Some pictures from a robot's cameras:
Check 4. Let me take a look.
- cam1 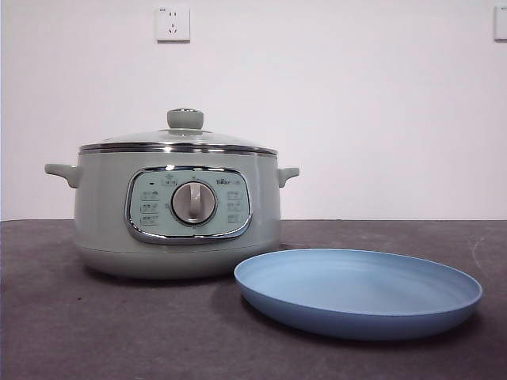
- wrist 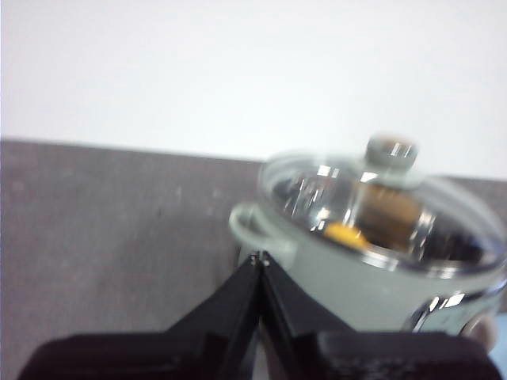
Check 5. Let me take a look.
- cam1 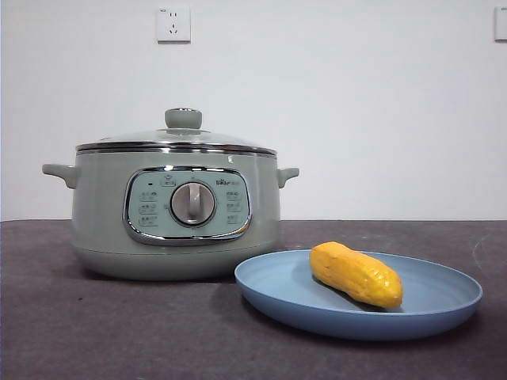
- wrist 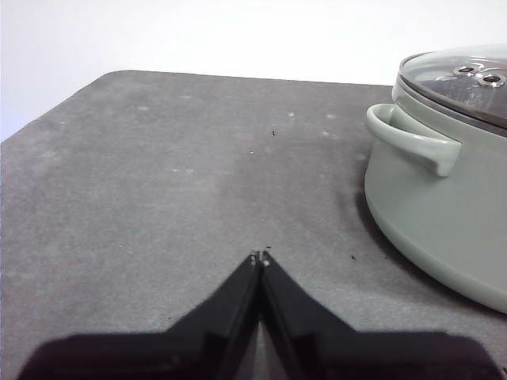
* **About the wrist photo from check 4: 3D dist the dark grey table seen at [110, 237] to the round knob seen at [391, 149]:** 36.5 cm
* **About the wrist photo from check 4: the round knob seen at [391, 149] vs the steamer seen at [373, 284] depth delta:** 6.8 cm
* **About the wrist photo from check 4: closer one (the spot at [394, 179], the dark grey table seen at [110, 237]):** The spot at [394, 179]
